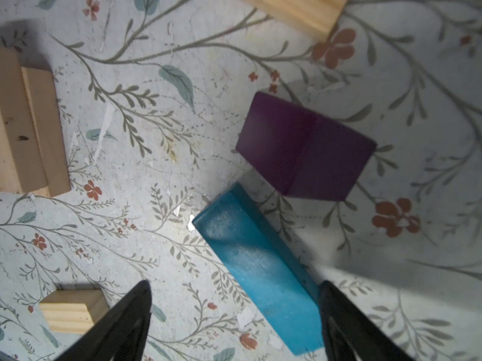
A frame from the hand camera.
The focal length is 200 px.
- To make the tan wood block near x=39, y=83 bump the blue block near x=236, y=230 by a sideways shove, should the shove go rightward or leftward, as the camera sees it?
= rightward
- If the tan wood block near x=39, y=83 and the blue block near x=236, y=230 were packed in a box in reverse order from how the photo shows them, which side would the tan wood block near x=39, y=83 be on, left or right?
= right
